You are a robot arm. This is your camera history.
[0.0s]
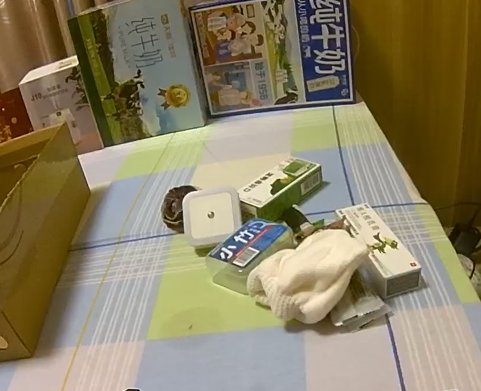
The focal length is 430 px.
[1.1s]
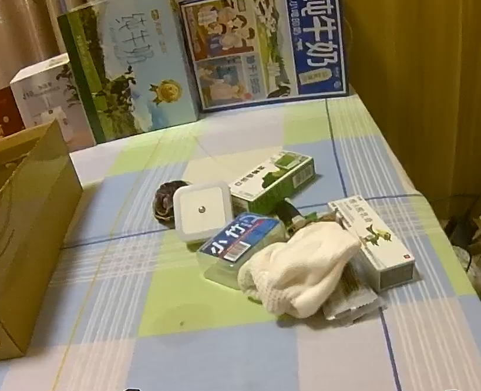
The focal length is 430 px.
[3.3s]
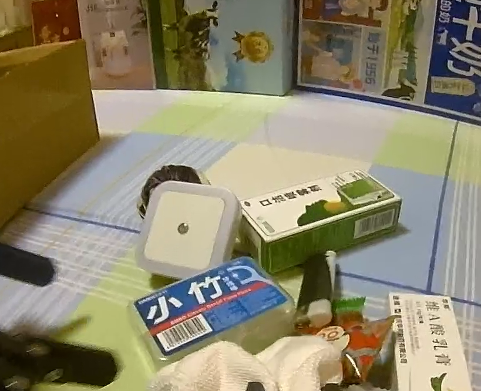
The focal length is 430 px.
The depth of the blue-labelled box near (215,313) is 22.7 cm.
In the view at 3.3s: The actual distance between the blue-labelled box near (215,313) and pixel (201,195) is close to 9.4 cm.
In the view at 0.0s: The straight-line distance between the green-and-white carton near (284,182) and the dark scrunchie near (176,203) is 13.3 cm.
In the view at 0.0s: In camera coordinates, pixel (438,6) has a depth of 79.4 cm.
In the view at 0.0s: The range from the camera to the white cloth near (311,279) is 34.7 cm.
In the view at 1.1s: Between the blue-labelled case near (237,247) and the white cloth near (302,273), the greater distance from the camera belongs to the blue-labelled case.
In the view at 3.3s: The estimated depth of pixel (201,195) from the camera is 29.6 cm.
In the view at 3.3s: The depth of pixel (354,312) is 23.7 cm.
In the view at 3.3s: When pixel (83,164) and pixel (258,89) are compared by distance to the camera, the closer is pixel (83,164).
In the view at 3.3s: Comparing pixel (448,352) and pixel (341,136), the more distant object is pixel (341,136).
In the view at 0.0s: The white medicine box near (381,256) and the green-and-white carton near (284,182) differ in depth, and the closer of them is the white medicine box.
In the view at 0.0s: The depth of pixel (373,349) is 33.2 cm.
